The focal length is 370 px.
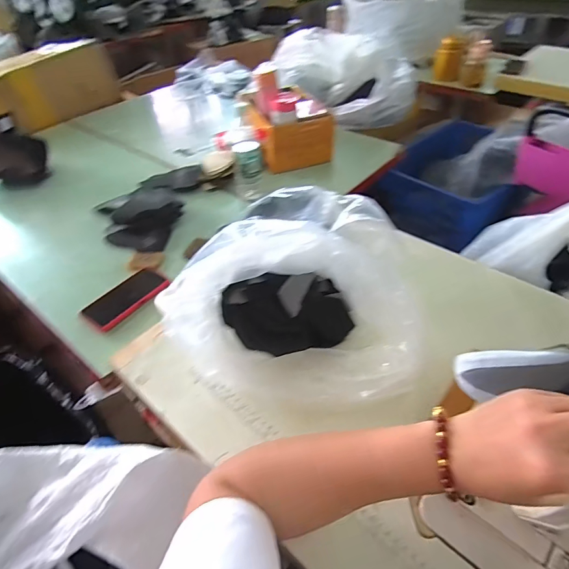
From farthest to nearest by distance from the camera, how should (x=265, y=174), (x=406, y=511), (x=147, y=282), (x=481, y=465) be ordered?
(x=265, y=174) > (x=147, y=282) > (x=406, y=511) > (x=481, y=465)

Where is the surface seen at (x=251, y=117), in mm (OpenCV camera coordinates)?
(-89, -443, 982)

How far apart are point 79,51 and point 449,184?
1.524 metres

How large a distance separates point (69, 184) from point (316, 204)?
2.765 feet

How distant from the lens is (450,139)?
59.66 inches

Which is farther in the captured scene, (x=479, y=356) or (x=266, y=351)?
(x=266, y=351)

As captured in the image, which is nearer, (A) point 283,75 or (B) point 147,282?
(B) point 147,282

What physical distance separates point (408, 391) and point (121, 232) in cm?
72.1

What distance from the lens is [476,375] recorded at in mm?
404

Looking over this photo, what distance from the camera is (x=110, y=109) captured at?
1.586 m

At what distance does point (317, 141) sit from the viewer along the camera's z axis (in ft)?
3.436

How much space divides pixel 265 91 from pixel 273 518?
98.9cm

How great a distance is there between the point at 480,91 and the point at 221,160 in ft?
4.088

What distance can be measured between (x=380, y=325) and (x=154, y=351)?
0.331 meters

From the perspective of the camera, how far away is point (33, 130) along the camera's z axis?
134.5 cm

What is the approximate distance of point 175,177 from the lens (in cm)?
101.6

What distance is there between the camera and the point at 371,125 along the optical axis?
134.5 cm

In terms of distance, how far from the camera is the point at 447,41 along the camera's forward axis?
1.579 meters

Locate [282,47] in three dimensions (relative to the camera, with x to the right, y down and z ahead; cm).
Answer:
(-0.7, -97.5, 152.5)

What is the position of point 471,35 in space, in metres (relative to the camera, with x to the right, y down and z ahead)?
(0.764, -1.020, 1.516)

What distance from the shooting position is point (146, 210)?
2.936 feet

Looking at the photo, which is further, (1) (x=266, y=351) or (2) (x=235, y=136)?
(2) (x=235, y=136)

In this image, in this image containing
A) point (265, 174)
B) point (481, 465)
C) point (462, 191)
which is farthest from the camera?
point (462, 191)
